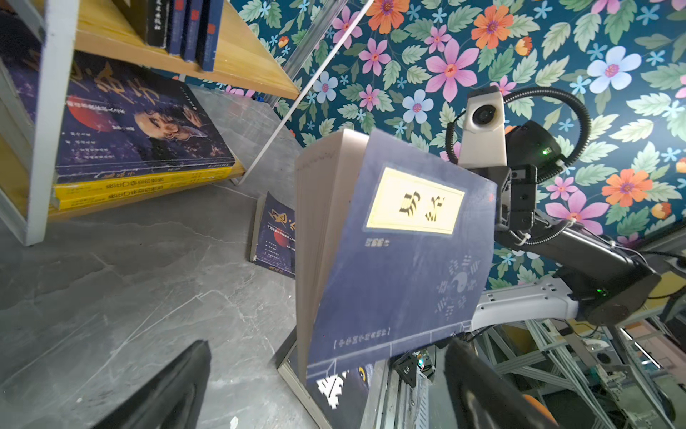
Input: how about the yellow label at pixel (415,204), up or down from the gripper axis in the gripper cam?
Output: In the camera picture, the jaws need to travel toward the yellow label at pixel (415,204) by going up.
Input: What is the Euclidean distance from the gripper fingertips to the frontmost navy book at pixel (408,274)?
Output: The frontmost navy book at pixel (408,274) sits 6.5 cm from the gripper's fingertips.
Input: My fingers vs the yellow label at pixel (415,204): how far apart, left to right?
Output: The lateral offset of the yellow label at pixel (415,204) from the gripper fingertips is 4.7 cm right.
